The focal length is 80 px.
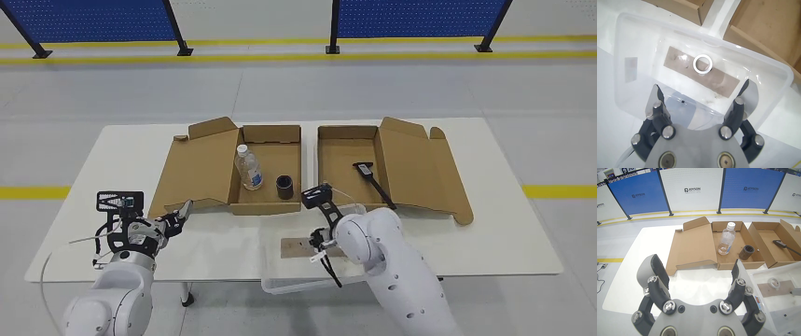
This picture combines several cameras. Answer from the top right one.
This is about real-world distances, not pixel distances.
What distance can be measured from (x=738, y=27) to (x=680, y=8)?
136 mm

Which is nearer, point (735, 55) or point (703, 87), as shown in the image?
point (735, 55)

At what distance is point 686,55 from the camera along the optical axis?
0.680 ft

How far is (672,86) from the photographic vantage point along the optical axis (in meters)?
0.237

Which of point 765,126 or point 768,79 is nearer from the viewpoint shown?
point 768,79

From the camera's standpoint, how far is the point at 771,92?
8.17 inches

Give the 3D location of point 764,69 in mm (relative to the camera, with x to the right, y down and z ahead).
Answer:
(173, -29, 194)

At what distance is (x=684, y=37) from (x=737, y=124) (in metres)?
0.212

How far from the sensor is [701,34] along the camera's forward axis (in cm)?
18.7

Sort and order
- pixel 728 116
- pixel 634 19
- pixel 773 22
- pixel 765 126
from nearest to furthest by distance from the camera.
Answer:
pixel 728 116 → pixel 773 22 → pixel 634 19 → pixel 765 126

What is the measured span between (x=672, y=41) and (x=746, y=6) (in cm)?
19.6

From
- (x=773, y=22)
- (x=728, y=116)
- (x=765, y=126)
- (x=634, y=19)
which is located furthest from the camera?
(x=765, y=126)

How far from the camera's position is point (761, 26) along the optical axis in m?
0.168

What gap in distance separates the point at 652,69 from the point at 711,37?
0.195 m

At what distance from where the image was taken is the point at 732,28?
0.398ft

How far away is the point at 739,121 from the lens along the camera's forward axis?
0.218 ft

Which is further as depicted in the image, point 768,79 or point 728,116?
point 768,79

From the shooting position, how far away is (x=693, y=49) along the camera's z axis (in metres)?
0.200

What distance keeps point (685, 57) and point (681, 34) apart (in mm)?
60

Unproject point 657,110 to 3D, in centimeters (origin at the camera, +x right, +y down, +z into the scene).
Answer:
(-4.2, 3.0, 7.7)

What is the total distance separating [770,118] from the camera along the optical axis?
0.228 metres

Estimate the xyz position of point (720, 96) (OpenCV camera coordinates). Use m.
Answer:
(0.064, 0.048, 0.227)

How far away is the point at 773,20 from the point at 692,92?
27.6cm
